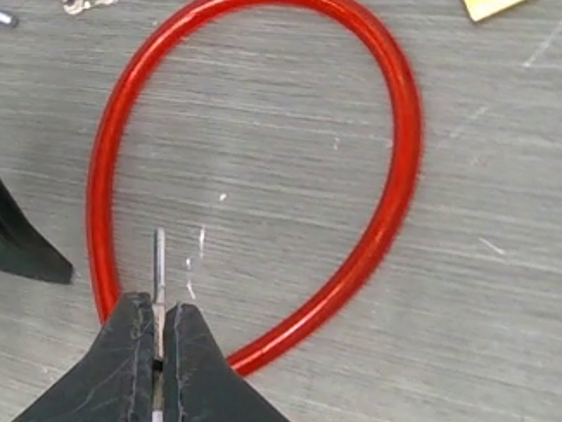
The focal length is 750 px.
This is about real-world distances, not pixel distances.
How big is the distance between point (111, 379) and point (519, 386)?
27.9cm

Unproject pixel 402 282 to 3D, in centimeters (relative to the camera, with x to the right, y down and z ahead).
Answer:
(5.5, 3.4, 35.9)

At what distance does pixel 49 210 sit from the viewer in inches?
16.27

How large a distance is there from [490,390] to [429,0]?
184mm

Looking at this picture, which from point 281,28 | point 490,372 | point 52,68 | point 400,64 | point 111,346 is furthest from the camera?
point 52,68

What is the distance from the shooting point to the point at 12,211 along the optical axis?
0.314 meters

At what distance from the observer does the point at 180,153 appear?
15.64 inches

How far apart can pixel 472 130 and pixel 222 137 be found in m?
0.123

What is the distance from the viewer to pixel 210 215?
1.272 ft

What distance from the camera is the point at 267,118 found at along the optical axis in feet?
1.273

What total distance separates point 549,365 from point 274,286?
0.127 m

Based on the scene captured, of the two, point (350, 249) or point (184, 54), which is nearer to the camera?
point (350, 249)

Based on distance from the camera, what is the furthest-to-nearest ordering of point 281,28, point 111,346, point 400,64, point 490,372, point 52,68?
point 52,68 > point 281,28 > point 400,64 > point 490,372 > point 111,346

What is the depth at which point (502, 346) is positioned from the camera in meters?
0.344

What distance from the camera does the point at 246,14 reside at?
400 mm

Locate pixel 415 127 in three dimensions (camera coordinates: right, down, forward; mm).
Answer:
(61, -39, 362)

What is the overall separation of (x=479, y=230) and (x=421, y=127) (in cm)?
5.5

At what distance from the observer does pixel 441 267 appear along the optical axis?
1.166 ft

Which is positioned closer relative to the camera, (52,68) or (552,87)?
(552,87)

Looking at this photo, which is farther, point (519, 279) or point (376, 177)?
point (376, 177)

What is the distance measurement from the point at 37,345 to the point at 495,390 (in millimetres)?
237

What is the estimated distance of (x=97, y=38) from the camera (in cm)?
42.1

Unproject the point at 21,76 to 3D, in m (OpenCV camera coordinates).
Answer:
(-0.155, -0.080, 0.432)
